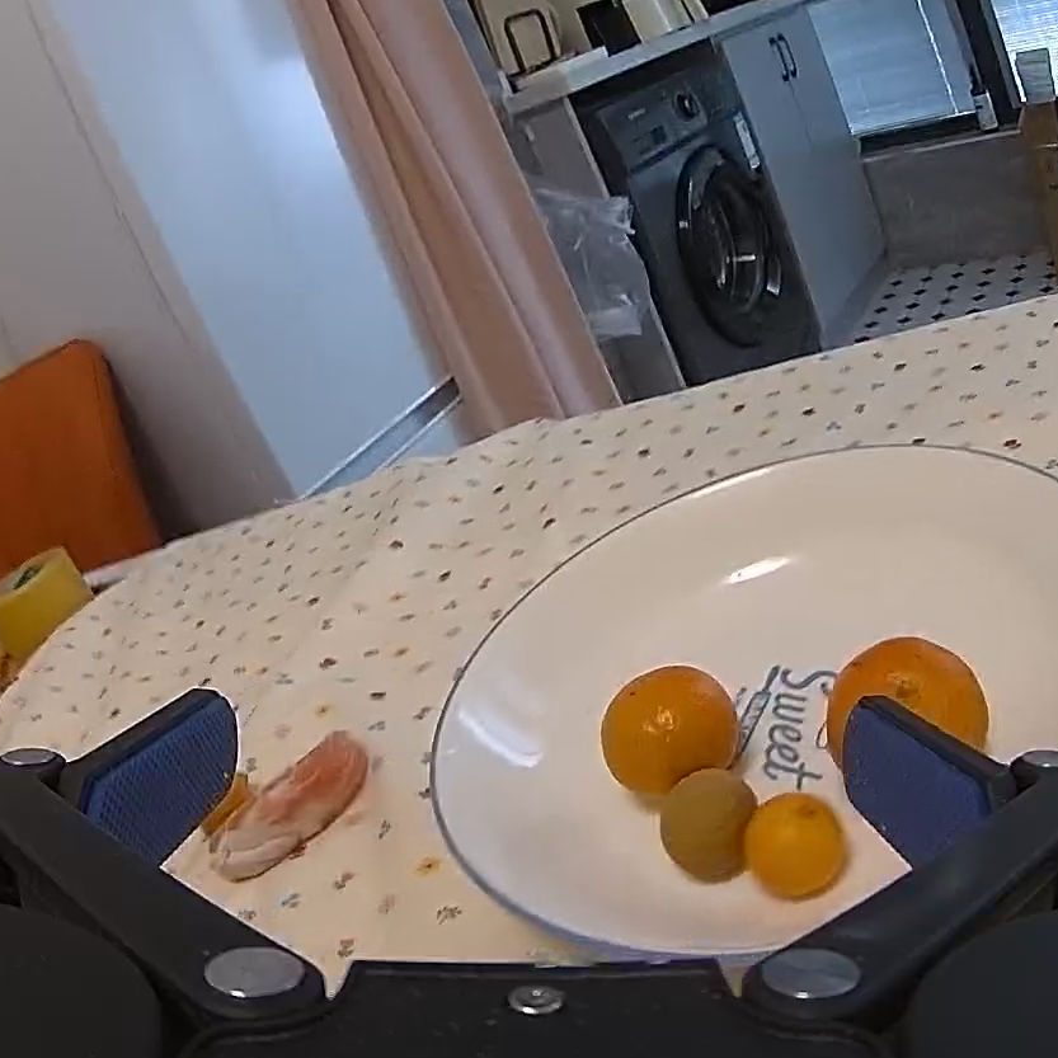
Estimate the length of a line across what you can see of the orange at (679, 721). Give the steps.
Physical size ≈ 3.9 cm
Edges: (604, 755), (730, 699)
Size in the image = √((730 - 604)² + (755 - 699)²) = 138 px
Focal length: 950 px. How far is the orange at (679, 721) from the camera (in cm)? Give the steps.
Depth = focal length · physical size / size in the image = 950 · 3.9 / 138 = 26.8 cm
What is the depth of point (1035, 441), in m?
0.345
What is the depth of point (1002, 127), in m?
2.294
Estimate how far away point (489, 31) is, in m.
1.592
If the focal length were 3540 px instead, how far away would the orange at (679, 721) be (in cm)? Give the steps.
Depth = focal length · physical size / size in the image = 3540 · 3.9 / 138 = 100.0 cm
